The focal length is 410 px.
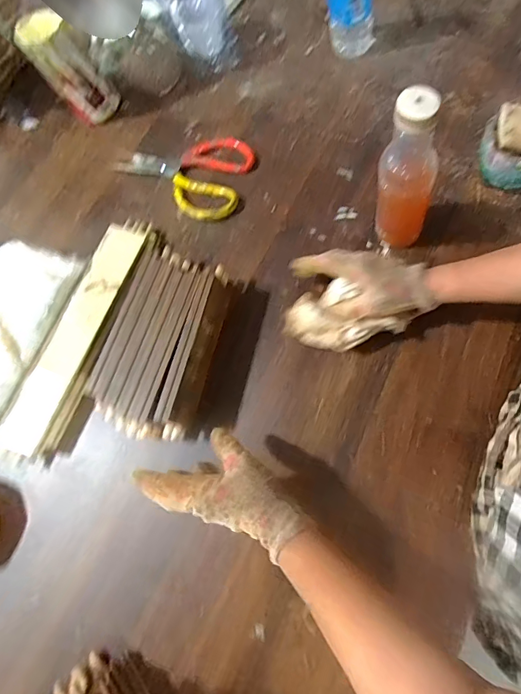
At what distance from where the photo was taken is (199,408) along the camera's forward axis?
0.513m

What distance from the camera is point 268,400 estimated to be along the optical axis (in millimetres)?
515

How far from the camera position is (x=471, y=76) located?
0.562 m

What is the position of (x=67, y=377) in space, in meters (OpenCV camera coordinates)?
(-0.211, 0.031, 0.543)

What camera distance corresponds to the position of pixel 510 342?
0.442m

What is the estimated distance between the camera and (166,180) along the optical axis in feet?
2.039

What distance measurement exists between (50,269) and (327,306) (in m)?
0.343

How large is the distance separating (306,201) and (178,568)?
0.472 metres

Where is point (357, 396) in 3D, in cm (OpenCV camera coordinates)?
(12.5, 5.7, 48.2)

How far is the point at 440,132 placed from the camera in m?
0.540

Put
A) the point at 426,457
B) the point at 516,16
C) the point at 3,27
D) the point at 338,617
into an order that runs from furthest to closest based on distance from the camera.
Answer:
the point at 3,27, the point at 516,16, the point at 426,457, the point at 338,617

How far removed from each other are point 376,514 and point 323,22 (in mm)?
776

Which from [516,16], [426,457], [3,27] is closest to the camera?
[426,457]

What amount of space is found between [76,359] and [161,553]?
0.243 m

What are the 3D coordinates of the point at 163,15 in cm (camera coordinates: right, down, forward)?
(-12.9, -48.6, 61.3)

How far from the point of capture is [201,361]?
1.653 ft

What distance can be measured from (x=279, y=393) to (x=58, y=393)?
254mm

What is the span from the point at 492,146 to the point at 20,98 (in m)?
0.734

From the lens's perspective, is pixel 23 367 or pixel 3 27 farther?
pixel 3 27

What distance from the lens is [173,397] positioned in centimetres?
47.9

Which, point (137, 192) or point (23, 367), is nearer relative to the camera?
point (23, 367)

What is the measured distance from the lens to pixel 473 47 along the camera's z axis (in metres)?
0.560

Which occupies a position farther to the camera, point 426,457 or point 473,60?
point 473,60
